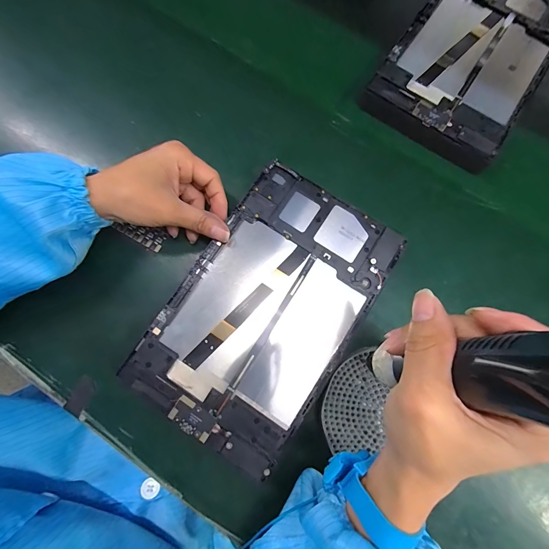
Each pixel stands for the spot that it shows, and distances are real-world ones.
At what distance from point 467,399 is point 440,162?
0.884 ft

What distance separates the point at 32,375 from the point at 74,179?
0.607 feet

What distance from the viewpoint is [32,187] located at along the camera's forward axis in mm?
223

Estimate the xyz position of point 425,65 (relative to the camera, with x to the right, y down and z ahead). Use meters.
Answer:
(0.163, -0.225, 0.326)

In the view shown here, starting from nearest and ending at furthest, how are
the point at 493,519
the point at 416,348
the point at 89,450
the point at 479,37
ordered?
the point at 416,348 < the point at 493,519 < the point at 89,450 < the point at 479,37

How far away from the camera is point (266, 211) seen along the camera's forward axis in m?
0.281

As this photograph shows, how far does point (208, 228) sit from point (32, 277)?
0.144 m

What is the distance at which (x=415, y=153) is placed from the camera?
0.324m

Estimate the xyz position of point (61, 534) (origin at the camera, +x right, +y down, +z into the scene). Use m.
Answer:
(-0.157, 0.191, 0.222)

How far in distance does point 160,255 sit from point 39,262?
96mm

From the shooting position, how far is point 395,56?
32.7cm

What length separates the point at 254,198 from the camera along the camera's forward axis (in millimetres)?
282

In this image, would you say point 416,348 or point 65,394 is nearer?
point 416,348

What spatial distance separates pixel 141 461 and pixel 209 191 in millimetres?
246

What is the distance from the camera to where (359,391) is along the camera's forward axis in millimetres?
270

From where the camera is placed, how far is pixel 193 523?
1.119 feet

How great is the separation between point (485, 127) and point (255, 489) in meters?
0.409

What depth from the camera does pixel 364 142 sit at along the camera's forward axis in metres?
0.323

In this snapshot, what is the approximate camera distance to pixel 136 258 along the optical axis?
0.977 feet

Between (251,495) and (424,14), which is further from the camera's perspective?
(424,14)

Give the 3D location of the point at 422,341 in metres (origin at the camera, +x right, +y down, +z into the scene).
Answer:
(0.074, 0.034, 0.152)

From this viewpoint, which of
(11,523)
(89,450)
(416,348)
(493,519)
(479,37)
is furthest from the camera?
(479,37)
